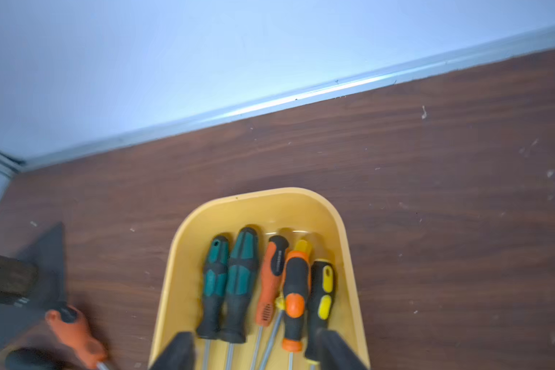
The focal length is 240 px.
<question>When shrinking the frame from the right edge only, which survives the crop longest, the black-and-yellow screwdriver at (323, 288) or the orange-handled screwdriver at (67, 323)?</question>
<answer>the orange-handled screwdriver</answer>
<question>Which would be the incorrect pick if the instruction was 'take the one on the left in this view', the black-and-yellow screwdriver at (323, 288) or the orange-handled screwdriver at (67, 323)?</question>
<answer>the black-and-yellow screwdriver</answer>
